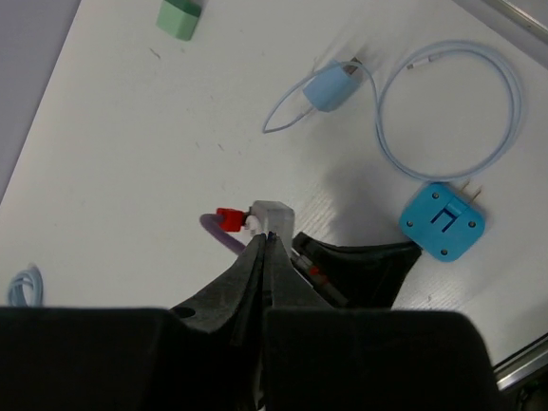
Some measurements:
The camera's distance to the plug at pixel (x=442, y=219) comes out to 34.0 cm.
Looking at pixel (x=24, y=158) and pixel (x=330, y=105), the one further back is pixel (x=24, y=158).
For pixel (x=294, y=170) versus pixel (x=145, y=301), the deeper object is pixel (x=145, y=301).
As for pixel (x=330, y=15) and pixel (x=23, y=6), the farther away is pixel (x=23, y=6).
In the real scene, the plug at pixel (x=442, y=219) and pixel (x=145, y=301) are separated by 43.8 cm, point to point.
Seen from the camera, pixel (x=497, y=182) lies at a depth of 32.9 cm.
